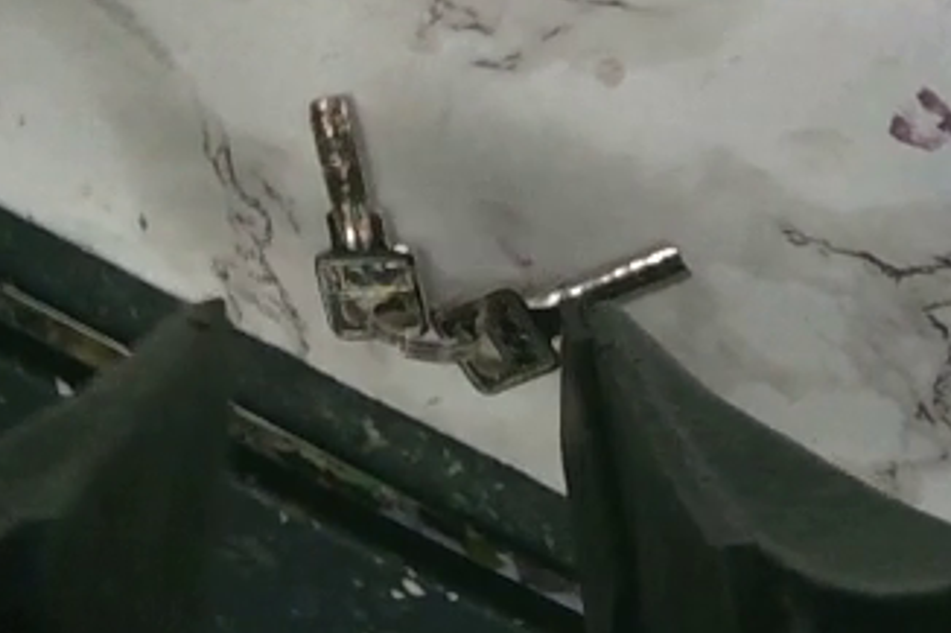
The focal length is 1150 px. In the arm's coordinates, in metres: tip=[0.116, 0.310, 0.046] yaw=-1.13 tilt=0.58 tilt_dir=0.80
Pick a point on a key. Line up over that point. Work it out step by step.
Key: pixel (369, 275)
Spot straight below the gripper: (465, 233)
Offset right in the picture ≈ -0.015 m
Offset up in the picture ≈ -0.007 m
Picture right, in the arm's axes = (cos(yaw), sin(yaw)) = (cos(-1.13), sin(-1.13)) = (0.427, -0.904)
Picture up, in the arm's axes = (-sin(yaw), cos(yaw)) = (0.904, 0.427)
Move = offset right · picture right + offset up · picture up = -0.015 · (0.427, -0.904) + (-0.007) · (0.904, 0.427) = (-0.013, 0.011) m
New position = tip + move = (0.116, 0.310) + (-0.013, 0.011) = (0.103, 0.321) m
Length of the move = √((-0.013)² + 0.011²) = 0.017 m
Lined up to begin with (within 0.02 m)? 0.017 < 0.02, so yes
